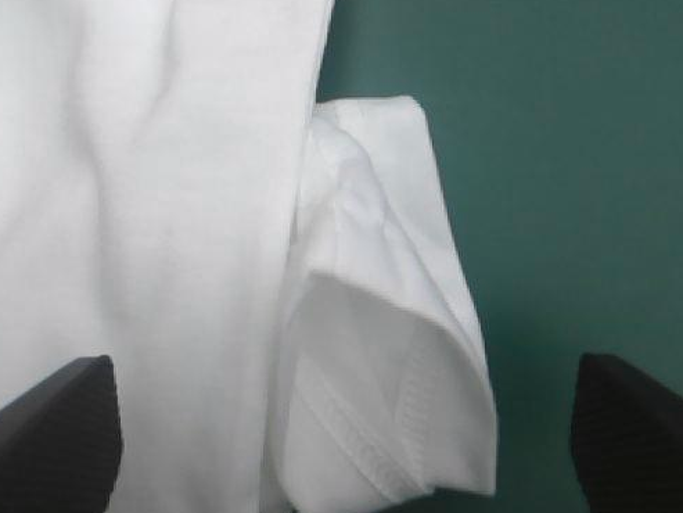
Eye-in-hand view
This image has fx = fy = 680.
Please estimate how far pixel [125, 377] lies from pixel [18, 92]. Answer in centimeters. Round it. Don't use digits.
Eight centimetres.

What is the distance between the camera and pixel [125, 377]? Answer in centimeters. Round it. Don't use digits.
Sixteen centimetres.

From the camera, how far is pixel [344, 11]? Answer in centimeters. Round it. Don't use digits.
Eighteen centimetres.

What's the camera depth reading for pixel [660, 273]? Answer in centimeters. Round it. Don't use digits.
Seventeen centimetres.

Guess how far pixel [435, 15] is from the lens. Answer in centimeters. Round it. Don't use digits.
Eighteen centimetres.

How far from pixel [435, 15] is pixel [673, 298]? Answer in centimeters. Round it. Don't use digits.
Nine centimetres.

